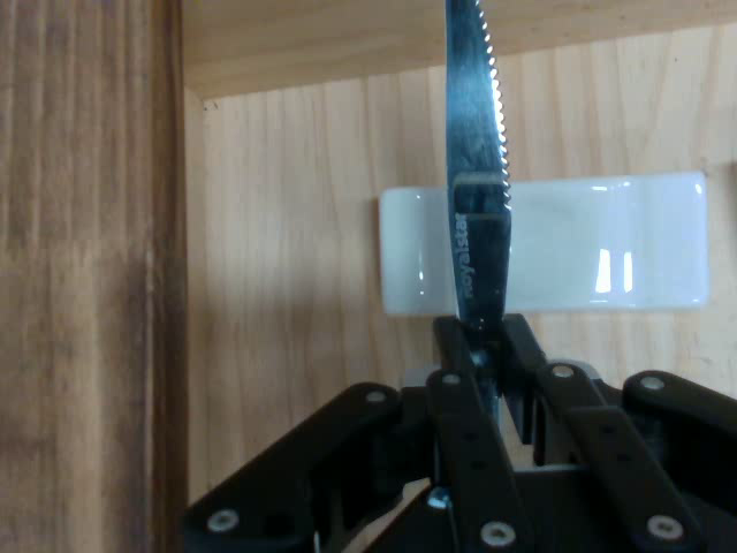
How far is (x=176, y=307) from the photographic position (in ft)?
0.526

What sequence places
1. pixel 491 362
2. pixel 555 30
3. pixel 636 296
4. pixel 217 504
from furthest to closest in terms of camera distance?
1. pixel 555 30
2. pixel 636 296
3. pixel 491 362
4. pixel 217 504

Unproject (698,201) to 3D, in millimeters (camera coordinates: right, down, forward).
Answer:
(100, -23, 214)

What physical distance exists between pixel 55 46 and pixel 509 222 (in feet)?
0.389

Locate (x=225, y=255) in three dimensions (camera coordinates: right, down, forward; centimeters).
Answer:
(-5.5, -0.8, 26.6)

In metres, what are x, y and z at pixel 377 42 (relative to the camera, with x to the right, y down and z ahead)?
(0.003, -0.080, 0.239)

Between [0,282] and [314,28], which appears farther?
[314,28]

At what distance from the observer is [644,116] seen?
23.8 centimetres

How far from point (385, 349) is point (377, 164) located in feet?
0.225

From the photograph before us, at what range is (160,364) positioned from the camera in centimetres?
15.2

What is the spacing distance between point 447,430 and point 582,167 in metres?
0.147

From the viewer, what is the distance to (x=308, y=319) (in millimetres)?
255

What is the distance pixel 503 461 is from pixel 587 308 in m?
0.122

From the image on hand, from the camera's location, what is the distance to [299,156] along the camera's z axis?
265 millimetres

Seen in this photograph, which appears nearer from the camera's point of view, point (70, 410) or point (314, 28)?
point (70, 410)

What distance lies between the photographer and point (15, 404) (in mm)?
153

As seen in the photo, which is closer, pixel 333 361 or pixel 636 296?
pixel 636 296

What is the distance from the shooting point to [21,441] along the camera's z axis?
15.2 cm

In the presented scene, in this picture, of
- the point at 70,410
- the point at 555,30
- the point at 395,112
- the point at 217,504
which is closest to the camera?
the point at 217,504

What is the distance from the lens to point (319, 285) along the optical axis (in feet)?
0.839

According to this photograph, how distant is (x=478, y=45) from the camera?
0.169 m

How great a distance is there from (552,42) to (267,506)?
196 millimetres

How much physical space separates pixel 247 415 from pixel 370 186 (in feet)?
0.313
